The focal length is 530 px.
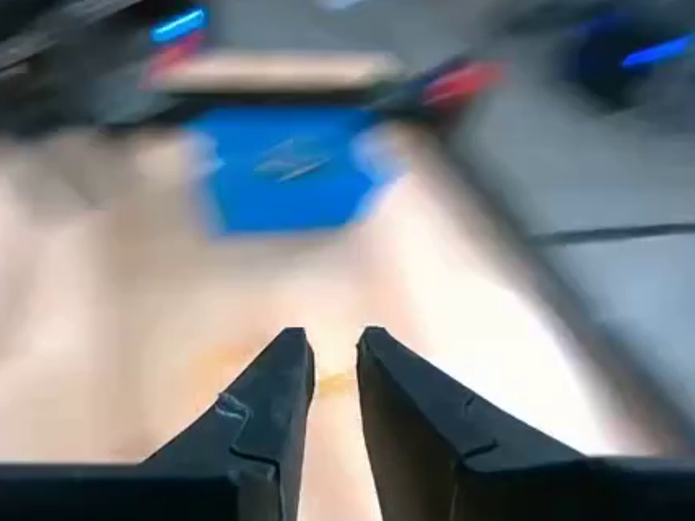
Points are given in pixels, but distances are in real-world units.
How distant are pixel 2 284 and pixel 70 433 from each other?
5.44 inches

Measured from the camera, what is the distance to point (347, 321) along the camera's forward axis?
407 mm

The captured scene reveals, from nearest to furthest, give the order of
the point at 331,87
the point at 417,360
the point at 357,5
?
the point at 417,360 < the point at 331,87 < the point at 357,5

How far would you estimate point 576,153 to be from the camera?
2.688 meters

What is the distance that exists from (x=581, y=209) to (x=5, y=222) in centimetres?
225.3

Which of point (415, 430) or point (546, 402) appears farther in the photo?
point (546, 402)

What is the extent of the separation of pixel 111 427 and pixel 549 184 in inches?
92.55

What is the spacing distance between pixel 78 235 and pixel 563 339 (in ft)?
1.311

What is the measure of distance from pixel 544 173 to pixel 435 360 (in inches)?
88.72

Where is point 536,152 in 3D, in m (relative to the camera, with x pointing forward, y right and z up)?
(2.599, 0.878, 0.509)

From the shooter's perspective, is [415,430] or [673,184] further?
[673,184]

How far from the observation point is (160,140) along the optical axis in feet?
1.760

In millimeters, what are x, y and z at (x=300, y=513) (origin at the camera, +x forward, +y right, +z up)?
(292, -27, -141)

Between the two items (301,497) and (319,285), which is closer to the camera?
(301,497)

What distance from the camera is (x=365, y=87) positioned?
2.266 feet

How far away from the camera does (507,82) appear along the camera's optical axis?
324.0cm

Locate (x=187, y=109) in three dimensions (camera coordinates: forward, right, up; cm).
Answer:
(57.2, -17.7, 16.7)

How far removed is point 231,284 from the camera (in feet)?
1.341

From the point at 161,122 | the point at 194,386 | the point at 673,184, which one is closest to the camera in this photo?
the point at 194,386

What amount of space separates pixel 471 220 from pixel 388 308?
0.547ft

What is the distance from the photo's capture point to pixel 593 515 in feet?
0.136

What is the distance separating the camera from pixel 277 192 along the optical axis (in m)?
0.425

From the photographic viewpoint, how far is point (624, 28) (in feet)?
9.317
